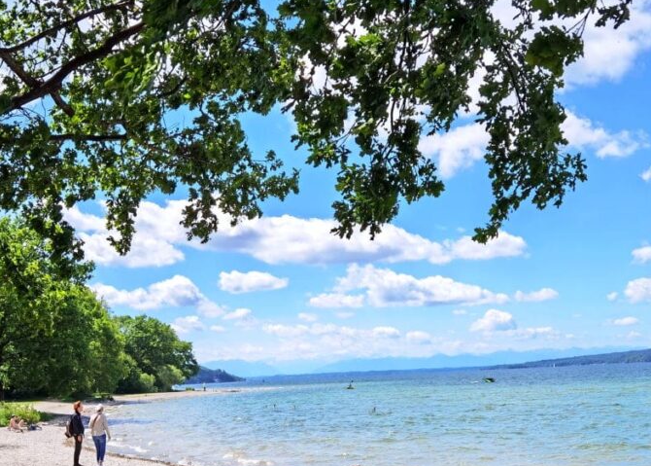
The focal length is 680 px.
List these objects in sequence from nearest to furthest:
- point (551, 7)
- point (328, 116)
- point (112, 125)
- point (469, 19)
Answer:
point (551, 7)
point (469, 19)
point (328, 116)
point (112, 125)

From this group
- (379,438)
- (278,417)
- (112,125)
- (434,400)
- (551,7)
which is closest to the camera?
(551,7)

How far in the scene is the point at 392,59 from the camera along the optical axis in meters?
6.48

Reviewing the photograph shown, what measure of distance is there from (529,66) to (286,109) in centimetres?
232

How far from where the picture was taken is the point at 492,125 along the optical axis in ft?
21.3

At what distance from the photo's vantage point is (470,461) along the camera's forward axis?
23835mm

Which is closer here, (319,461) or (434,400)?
(319,461)

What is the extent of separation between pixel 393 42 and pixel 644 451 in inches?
938

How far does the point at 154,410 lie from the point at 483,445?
151 ft

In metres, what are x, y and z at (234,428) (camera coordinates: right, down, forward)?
(-5.85, 12.57, 43.39)

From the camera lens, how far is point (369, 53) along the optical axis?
21.1ft

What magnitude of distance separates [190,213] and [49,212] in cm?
225

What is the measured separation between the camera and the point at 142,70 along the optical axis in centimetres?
322

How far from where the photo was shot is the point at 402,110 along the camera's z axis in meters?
6.60

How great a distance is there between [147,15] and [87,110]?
8000 mm

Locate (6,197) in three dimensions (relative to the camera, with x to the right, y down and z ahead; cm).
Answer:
(-487, -55, 1033)

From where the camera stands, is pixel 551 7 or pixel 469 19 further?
pixel 469 19

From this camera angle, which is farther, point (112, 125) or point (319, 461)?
point (319, 461)

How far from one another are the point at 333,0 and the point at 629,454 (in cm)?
2313

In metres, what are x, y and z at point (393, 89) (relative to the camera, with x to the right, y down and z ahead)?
(0.62, -1.32, 6.40)

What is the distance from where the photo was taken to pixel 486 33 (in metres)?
5.04

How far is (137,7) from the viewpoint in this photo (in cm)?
931

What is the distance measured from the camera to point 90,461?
22.8 meters
